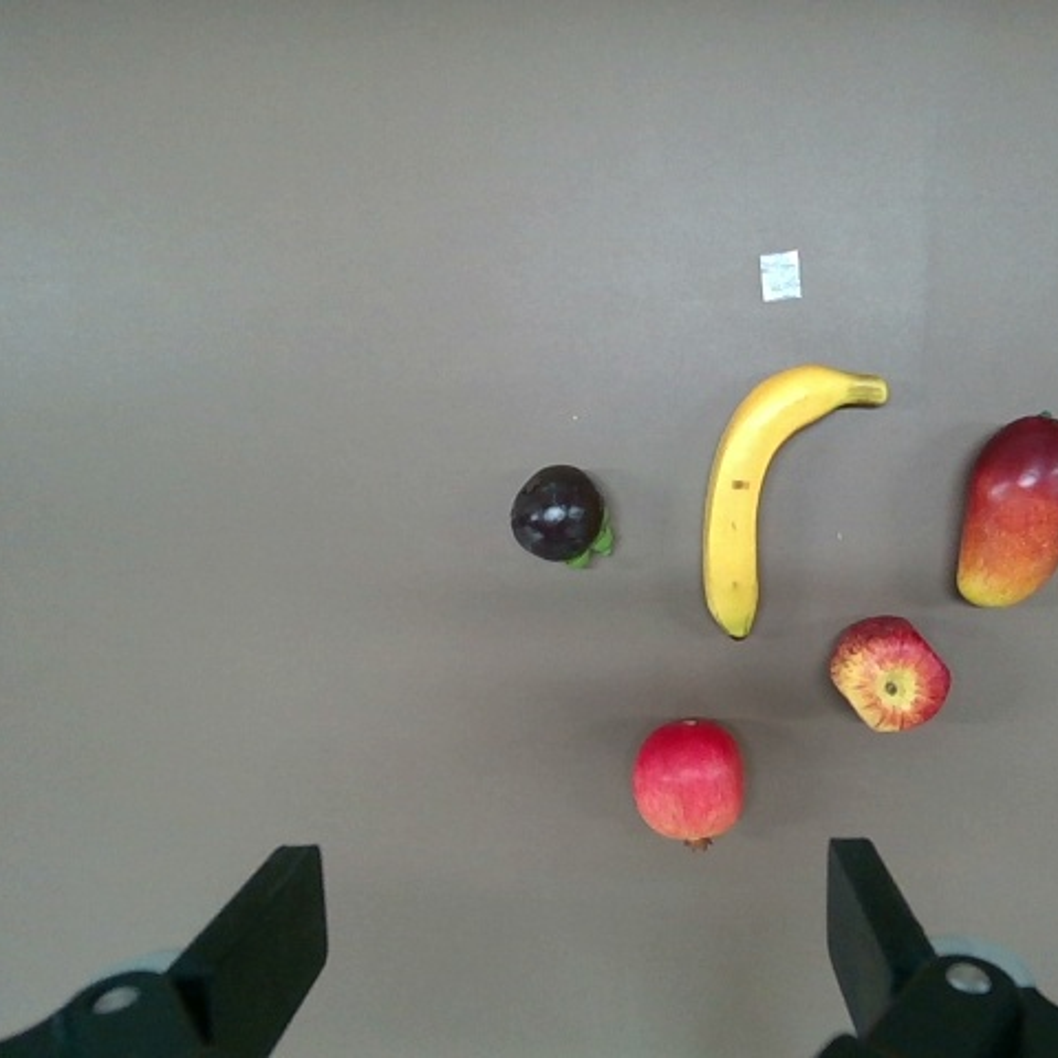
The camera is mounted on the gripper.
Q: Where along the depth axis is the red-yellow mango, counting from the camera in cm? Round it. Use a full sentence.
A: The camera sees the red-yellow mango at a depth of 50 centimetres.
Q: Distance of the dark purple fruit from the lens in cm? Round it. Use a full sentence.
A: As far as I can tell, the dark purple fruit is 54 centimetres from the camera.
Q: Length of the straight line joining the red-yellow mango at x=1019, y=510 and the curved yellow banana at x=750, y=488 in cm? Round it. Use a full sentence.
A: The real-world distance between the red-yellow mango and the curved yellow banana is approximately 16 centimetres.
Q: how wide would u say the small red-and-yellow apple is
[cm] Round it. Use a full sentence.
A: The real width of the small red-and-yellow apple is roughly 8 centimetres.
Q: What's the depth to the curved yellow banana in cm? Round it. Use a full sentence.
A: The depth of the curved yellow banana is 54 centimetres.
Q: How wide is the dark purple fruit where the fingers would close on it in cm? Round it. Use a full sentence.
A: The breadth of the dark purple fruit is about 6 centimetres.
